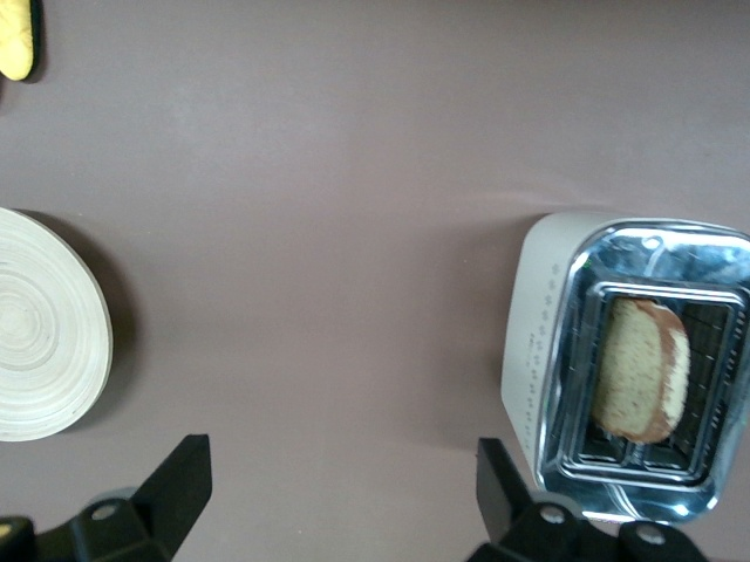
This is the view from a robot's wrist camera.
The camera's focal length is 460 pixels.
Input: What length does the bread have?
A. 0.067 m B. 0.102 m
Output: B. 0.102 m
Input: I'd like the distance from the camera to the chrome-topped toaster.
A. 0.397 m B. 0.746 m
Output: A. 0.397 m
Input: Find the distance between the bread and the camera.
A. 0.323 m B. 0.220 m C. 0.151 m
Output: A. 0.323 m
